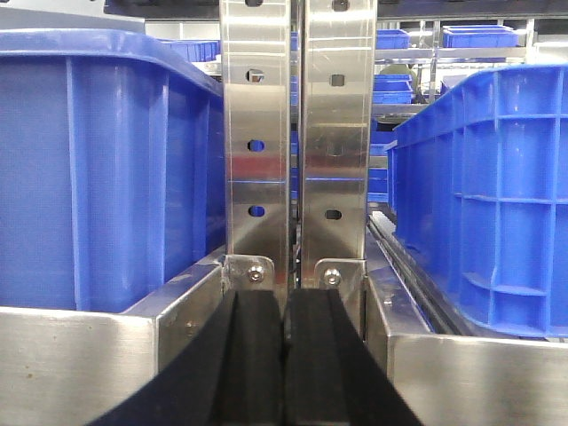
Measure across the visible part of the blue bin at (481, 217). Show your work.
Physical span ~ 16.2 cm
Edges: (481, 72), (481, 325)
Span in pixels = 325 - 72 = 253 px
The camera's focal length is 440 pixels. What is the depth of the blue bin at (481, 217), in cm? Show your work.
Depth = focal length * physical span / span in pixels = 440 * 16.2 / 253 = 28.2 cm
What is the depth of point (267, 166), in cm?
31.5
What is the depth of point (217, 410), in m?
0.068
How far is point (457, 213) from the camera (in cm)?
33.3
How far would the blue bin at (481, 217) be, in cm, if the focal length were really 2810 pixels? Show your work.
Depth = focal length * physical span / span in pixels = 2810 * 16.2 / 253 = 179.9 cm
